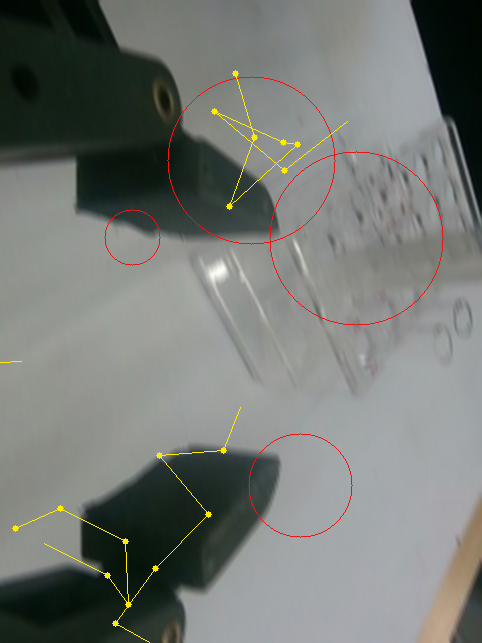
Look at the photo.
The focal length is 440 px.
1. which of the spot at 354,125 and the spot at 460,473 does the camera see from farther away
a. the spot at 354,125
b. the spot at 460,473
b
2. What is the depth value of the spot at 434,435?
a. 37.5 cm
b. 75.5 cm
a
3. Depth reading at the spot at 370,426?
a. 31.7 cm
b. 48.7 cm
a
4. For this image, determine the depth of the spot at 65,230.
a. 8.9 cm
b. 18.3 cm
b
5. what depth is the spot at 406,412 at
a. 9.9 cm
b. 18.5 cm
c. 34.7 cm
c
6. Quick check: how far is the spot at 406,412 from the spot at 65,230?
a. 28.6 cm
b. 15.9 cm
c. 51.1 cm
a
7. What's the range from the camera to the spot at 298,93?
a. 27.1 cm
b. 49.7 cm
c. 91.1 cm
a
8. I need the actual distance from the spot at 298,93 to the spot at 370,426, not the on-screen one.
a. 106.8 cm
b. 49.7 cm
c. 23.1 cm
c
